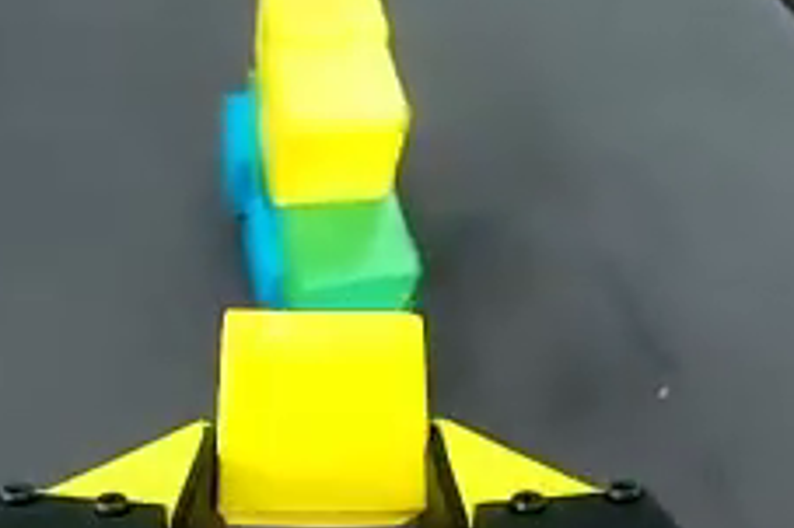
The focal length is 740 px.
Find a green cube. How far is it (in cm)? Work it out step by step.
Pixel: (351, 260)
Edges: (285, 262), (414, 251)
Apparent size = √((414 − 285)² + (262 − 251)²) = 129 px
True size ≈ 3.2 cm
Distance = focal length × true size ÷ apparent size = 740 × 3.2 ÷ 129 = 18.4 cm
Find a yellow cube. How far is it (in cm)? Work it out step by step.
Pixel: (320, 389)
Edges: (218, 419), (424, 419)
Apparent size = 424 − 218 = 206 px
True size ≈ 3.0 cm
Distance = focal length × true size ÷ apparent size = 740 × 3.0 ÷ 206 = 10.8 cm
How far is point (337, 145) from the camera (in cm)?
17.1
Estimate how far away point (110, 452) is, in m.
0.195
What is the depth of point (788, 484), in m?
0.206
